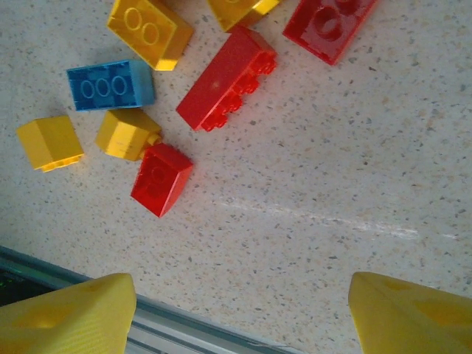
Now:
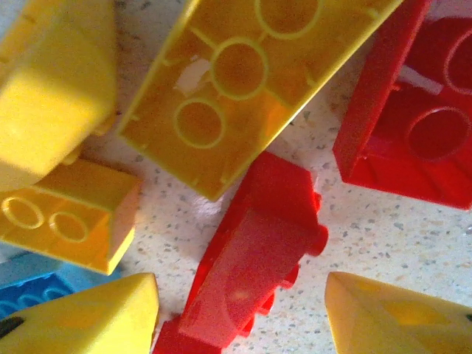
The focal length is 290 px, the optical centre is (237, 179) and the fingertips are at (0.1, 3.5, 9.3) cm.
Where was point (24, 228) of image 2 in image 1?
[128, 29]
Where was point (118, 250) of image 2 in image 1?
[165, 61]
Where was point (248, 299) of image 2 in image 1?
[218, 88]
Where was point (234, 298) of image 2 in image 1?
[211, 86]
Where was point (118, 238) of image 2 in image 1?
[169, 51]
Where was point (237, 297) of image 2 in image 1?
[213, 85]
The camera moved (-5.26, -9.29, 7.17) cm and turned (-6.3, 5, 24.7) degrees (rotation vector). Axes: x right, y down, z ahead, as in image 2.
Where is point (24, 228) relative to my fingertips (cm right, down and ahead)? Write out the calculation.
Same point in image 1: (128, 29)
Lens distortion: small
With the camera's turn undone = (128, 29) rotated by (6.3, -5, -24.7) degrees = (25, 52)
Shift in y = 52 - 228 = -176 px
Pixels from centre = 52 - 179 = -127 px
Depth = (focal length * move down - pixels from centre * move ahead) / shift = (290 * (-9.29) - (-127) * 7.17) / (-176) = (-2694.1 - (-910.59)) / (-176) = -1783.51 / (-176) = 10.1 cm
Right of the camera = (x - centre x) * depth / focal length = (24 - 237) * 10.1 / 290 = -7.4 cm
Down from the camera = (y - centre y) * depth / focal length = (228 - 179) * 10.1 / 290 = 1.7 cm
Offset = (right, down, depth) - fingertips = (-7.4, 1.7, 10.1) - (0.1, 3.5, 9.3) = (-7.5, -1.8, 0.8) cm
If I closed now, would that point be between the fingertips? no
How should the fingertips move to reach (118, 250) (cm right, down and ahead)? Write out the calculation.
Same point in image 1: (165, 61)
Lens distortion: small
With the camera's turn undone = (165, 61) rotated by (6.3, -5, -24.7) degrees = (80, 69)
Shift in y = 69 - 250 = -181 px
Pixels from centre = 69 - 179 = -110 px
Depth = (focal length * move down - pixels from centre * move ahead) / shift = (290 * (-9.29) - (-110) * 7.17) / (-181) = (-2694.1 - (-788.7)) / (-181) = -1905.4 / (-181) = 10.5 cm
Right of the camera = (x - centre x) * depth / focal length = (118 - 237) * 10.5 / 290 = -4.3 cm
Down from the camera = (y - centre y) * depth / focal length = (250 - 179) * 10.5 / 290 = 2.6 cm
Offset = (right, down, depth) - fingertips = (-4.3, 2.6, 10.5) - (0.1, 3.5, 9.3) = (-4.4, -0.9, 1.2) cm
If I closed now, would that point be between the fingertips? maybe
